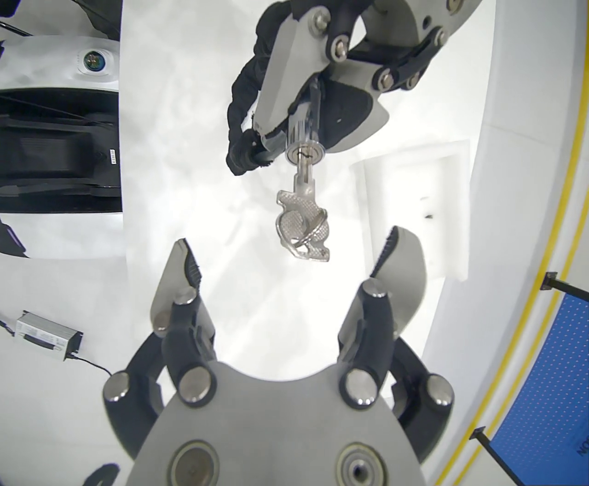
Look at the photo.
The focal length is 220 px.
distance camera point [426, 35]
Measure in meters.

0.094m

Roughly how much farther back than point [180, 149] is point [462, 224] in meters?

0.048m

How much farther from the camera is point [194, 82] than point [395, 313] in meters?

0.219m

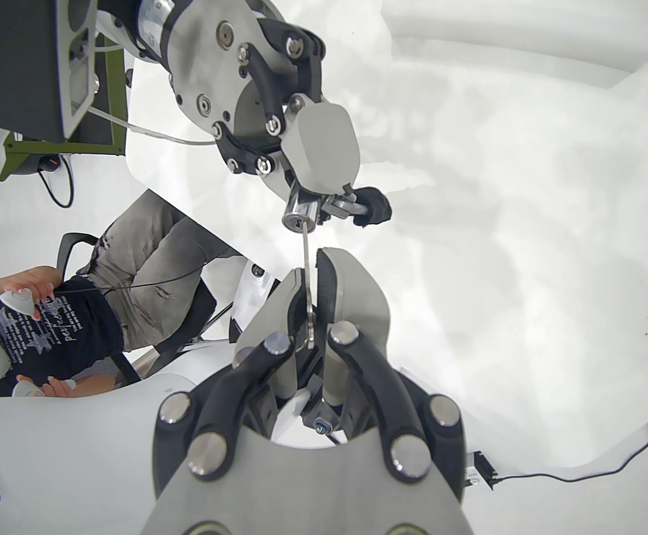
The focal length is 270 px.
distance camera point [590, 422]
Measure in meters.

0.315m

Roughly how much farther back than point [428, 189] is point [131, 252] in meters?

0.460m

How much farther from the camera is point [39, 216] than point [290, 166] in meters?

1.999m

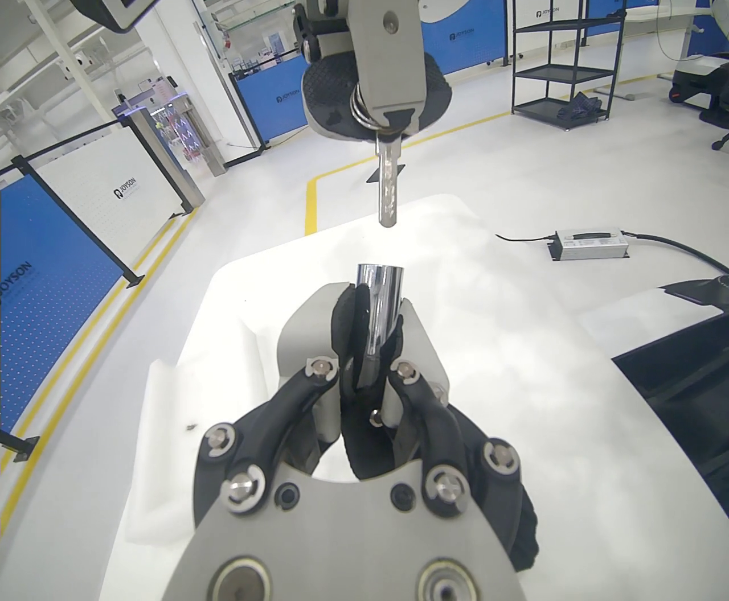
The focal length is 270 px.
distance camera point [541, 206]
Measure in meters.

1.508m

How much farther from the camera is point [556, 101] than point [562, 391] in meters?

2.081m

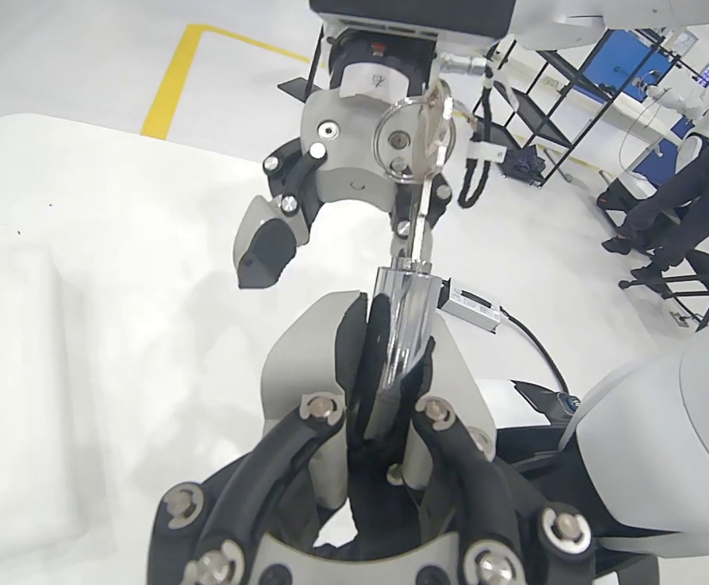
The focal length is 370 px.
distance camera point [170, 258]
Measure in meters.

0.439m

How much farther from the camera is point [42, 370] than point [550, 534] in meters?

0.208m

